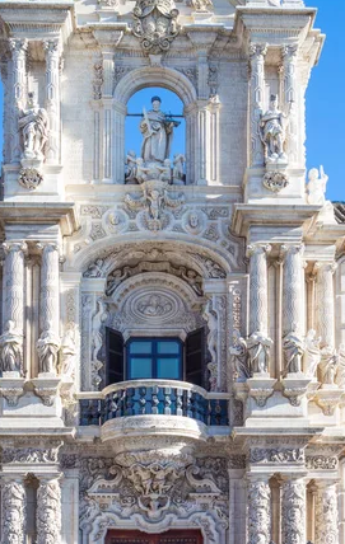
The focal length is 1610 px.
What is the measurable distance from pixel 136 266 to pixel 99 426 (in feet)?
13.1

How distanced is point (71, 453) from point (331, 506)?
5.51 metres

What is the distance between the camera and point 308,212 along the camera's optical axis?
110 ft

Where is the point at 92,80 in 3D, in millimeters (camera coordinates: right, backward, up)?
(-1768, -35546, 4223)

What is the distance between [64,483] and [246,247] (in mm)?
6295

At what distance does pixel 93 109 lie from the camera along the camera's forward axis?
116 feet

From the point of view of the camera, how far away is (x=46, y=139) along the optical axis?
3420 cm

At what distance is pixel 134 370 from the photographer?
116 feet

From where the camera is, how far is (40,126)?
3407 centimetres

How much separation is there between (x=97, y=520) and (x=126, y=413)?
2.40 meters

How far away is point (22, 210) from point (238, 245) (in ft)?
15.6

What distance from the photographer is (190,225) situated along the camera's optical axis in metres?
34.7

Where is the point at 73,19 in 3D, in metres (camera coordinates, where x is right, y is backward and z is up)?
(-2.16, -35.06, 5.50)

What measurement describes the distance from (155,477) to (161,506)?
2.71 feet

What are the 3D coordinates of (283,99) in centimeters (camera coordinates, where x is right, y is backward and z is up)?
(239, -3485, 372)

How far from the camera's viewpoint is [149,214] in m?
34.6

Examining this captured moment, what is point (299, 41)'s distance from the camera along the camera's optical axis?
35.1 meters

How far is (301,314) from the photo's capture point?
110ft
